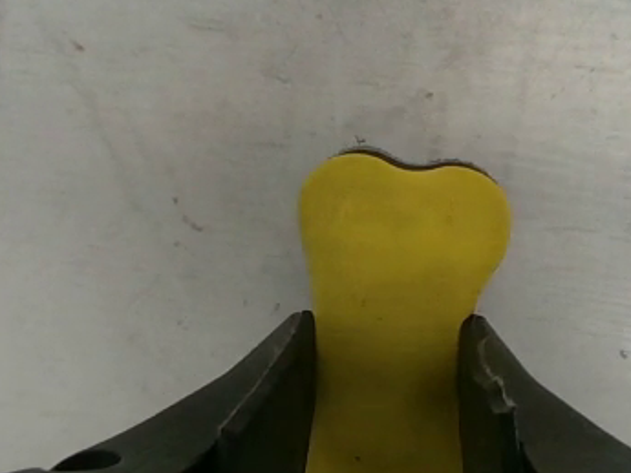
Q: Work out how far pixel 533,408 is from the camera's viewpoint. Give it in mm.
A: Around 92 mm
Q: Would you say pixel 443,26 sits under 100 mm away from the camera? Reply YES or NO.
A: NO
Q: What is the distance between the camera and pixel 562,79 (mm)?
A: Around 178 mm
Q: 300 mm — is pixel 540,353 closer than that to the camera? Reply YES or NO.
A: YES
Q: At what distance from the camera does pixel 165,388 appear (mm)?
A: Around 217 mm
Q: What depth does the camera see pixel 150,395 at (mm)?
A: Around 219 mm
